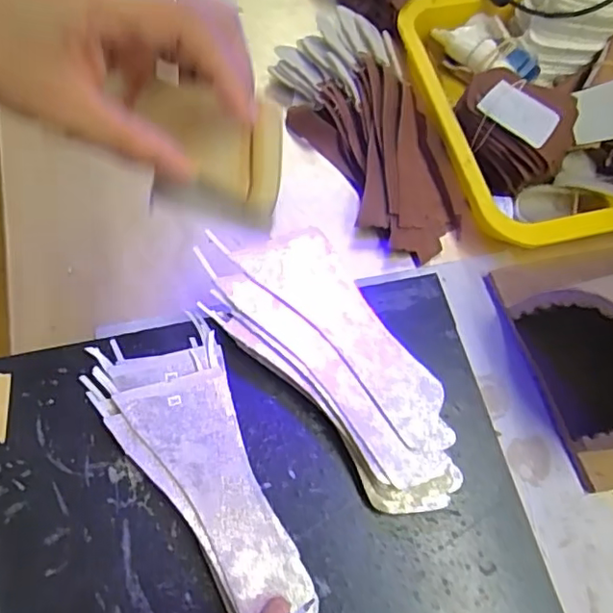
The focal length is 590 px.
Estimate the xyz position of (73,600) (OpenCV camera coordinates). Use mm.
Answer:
(-127, 159, 321)

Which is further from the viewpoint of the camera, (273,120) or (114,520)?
(114,520)

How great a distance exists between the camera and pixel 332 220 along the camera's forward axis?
47.5 cm

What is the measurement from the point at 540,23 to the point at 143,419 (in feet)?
1.49

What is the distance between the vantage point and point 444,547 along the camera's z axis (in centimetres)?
35.5

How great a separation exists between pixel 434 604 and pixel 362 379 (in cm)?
12.8

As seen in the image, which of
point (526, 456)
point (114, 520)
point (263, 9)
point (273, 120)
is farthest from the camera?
point (263, 9)

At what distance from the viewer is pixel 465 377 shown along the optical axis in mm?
394

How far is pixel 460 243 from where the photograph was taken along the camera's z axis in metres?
0.48

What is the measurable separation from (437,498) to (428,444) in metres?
0.03

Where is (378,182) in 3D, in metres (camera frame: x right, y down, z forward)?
(0.057, -0.099, 0.469)

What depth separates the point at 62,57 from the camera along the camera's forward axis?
211 mm

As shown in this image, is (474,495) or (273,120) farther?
(474,495)

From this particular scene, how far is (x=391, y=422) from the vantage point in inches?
13.94

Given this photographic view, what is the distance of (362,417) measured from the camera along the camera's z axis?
354 millimetres

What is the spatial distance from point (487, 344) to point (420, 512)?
152 millimetres

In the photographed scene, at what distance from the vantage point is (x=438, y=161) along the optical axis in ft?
1.67

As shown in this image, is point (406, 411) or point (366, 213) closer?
point (406, 411)

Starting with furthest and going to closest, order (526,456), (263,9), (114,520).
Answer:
(263,9), (526,456), (114,520)

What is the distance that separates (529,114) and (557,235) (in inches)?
3.64

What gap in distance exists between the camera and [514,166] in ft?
1.53

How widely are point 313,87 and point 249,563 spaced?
1.215ft

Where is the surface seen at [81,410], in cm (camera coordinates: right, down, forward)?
(-13.8, 6.3, 35.7)
